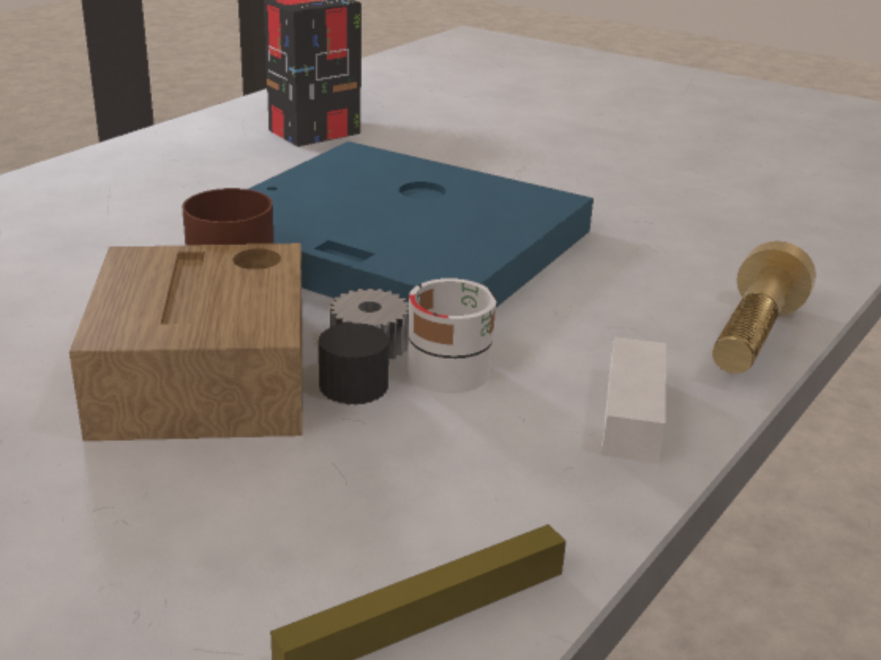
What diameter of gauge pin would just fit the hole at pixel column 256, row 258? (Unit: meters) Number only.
0.024
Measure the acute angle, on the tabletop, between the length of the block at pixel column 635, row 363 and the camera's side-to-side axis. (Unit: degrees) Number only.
80
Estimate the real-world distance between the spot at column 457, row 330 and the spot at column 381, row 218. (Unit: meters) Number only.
0.160
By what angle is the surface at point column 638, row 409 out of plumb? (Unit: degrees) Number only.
90
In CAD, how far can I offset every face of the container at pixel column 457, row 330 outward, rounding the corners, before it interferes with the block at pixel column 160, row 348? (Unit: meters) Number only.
0.051
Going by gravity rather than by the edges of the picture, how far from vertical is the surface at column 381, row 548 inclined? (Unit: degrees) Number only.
90
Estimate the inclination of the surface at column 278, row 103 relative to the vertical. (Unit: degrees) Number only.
0
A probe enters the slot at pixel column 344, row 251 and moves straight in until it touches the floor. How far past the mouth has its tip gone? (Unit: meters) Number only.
0.005
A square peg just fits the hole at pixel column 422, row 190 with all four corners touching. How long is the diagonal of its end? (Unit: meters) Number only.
0.030
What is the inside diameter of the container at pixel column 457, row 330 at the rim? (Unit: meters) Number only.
0.036
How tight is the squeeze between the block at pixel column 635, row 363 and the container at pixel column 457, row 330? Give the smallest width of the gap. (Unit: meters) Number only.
0.056
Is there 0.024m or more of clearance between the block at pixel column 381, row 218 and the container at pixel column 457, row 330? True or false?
false
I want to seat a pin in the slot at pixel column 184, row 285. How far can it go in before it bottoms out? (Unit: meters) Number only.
0.005
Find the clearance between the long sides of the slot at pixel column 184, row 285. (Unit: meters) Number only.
0.014
